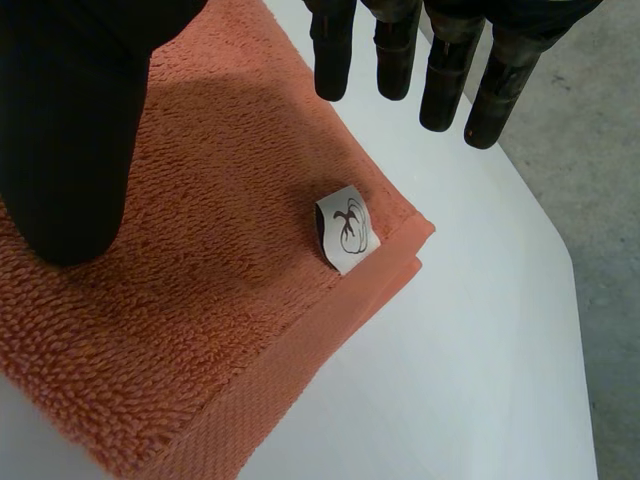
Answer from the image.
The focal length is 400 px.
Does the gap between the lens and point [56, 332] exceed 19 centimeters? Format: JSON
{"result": false}
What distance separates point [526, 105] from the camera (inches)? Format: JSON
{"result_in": 22.3}
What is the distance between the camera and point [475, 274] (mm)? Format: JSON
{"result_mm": 297}
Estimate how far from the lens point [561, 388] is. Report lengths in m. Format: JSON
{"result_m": 0.332}
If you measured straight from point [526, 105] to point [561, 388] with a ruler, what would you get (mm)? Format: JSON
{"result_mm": 407}
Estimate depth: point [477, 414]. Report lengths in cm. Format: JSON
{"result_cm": 21.7}
